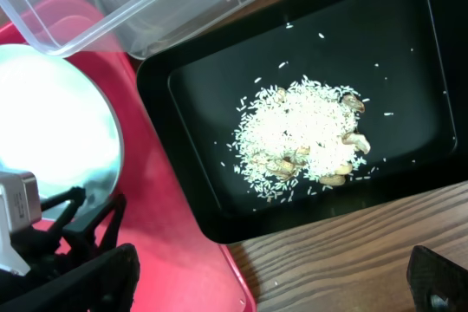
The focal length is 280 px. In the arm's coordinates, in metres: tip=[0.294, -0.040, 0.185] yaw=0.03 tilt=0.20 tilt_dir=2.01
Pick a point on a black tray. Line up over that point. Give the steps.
Black tray: pixel (412, 35)
Spot straight below the gripper: (289, 144)
Offset right in the picture: about 0.106 m
Offset up in the picture: about 0.099 m
Picture right, in the arm's axes = (cos(yaw), sin(yaw)) = (cos(0.03), sin(0.03)) = (1.000, 0.030)
Picture up, in the arm's axes = (-sin(yaw), cos(yaw)) = (-0.030, 1.000)
Move = offset right * picture right + offset up * picture up = 0.106 * (1.000, 0.030) + 0.099 * (-0.030, 1.000) = (0.103, 0.102) m
Target = tip + move = (0.294, -0.040) + (0.103, 0.102) = (0.397, 0.062) m
Distance to move = sqrt(0.103^2 + 0.102^2) = 0.145 m
Lined up before moving (within 0.02 m)? 0.145 >= 0.02, so no
